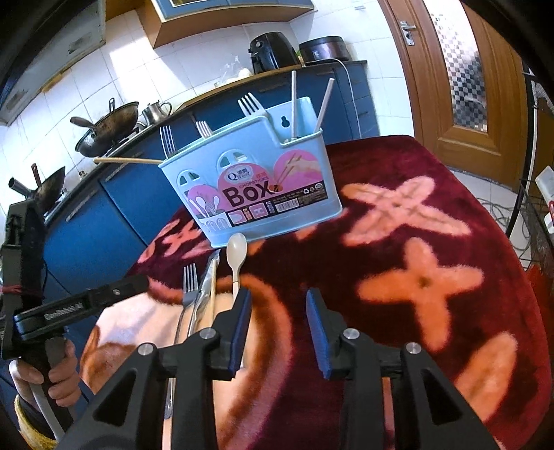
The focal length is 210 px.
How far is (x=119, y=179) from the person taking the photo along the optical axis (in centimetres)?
51.7

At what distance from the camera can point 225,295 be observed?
0.675ft

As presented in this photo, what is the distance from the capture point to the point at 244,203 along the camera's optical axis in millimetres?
241

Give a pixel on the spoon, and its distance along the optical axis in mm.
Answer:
(237, 249), 248 mm

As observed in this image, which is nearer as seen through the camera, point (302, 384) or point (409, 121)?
point (302, 384)

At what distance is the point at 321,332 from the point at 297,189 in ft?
0.574

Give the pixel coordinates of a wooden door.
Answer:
[461, 87]

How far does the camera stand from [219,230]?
0.900 feet

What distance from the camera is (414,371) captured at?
0.170 feet

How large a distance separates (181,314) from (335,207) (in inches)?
8.63

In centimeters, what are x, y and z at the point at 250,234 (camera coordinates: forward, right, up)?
(27.3, -3.6, 0.7)

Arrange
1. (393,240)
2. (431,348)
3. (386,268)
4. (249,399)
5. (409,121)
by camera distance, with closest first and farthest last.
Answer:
(431,348) → (249,399) → (386,268) → (393,240) → (409,121)

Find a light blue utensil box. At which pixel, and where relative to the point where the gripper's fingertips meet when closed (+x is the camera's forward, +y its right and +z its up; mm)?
[256,187], offset (97, -24, 94)

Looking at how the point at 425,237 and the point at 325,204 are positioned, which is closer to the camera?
the point at 425,237

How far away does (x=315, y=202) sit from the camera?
24.1cm

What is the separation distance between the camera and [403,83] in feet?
3.013

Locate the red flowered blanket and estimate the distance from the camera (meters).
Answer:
(416, 277), 0.143 meters

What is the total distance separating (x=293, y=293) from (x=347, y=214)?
121mm

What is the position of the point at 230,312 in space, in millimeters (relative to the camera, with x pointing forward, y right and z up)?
(95, -22, -34)

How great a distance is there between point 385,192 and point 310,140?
0.126 m

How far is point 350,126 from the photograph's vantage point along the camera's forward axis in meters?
1.112
